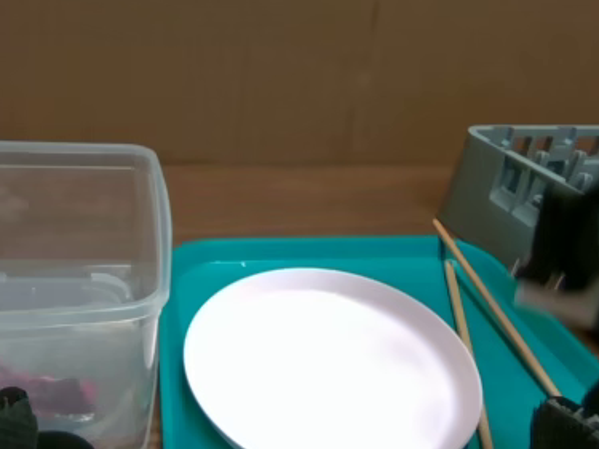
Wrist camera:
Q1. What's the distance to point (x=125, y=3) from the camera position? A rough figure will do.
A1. 51 centimeters

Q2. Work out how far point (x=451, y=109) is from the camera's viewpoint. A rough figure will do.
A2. 68 centimeters

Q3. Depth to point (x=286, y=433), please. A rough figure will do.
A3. 29 centimeters

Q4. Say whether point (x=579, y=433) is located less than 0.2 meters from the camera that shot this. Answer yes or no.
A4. yes

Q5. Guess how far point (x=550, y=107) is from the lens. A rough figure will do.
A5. 73 centimeters

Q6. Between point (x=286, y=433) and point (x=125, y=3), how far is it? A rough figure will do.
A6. 43 centimeters

